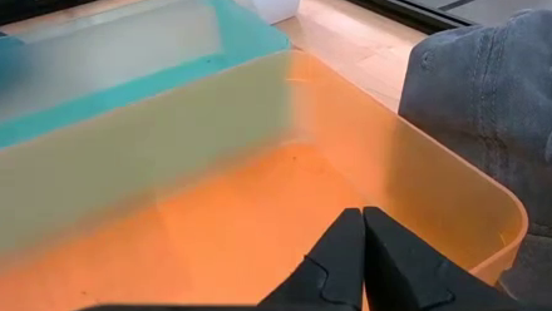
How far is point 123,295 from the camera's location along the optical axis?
22.1 cm

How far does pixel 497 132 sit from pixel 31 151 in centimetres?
23.3

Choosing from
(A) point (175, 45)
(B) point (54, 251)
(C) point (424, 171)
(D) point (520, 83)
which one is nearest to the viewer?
(D) point (520, 83)

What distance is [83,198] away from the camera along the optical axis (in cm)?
25.4

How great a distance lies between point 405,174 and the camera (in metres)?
0.20

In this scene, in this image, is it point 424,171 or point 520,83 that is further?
point 424,171

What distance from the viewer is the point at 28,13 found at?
621 millimetres

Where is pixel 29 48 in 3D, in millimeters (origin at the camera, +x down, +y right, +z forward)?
(-92, -211, 369)

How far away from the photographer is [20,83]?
381mm

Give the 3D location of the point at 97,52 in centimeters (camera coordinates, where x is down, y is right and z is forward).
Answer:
(-9.6, -16.4, 39.1)

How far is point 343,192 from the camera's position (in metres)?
0.25

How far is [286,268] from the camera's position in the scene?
21.4 centimetres

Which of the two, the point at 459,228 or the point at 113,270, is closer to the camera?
the point at 459,228

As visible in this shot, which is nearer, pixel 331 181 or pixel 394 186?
pixel 394 186

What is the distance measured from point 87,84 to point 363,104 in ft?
0.97

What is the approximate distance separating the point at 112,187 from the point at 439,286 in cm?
23.4

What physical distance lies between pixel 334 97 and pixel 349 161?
0.04 metres

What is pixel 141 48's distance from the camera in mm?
403

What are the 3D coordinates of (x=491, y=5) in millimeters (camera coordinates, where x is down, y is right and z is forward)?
(-987, 1415, 2507)

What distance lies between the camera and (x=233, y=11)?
0.35m

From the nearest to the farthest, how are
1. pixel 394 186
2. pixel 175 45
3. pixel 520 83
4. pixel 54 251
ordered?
pixel 520 83 < pixel 394 186 < pixel 54 251 < pixel 175 45

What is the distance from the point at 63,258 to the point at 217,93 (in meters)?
0.13

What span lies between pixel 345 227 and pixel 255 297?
131 millimetres
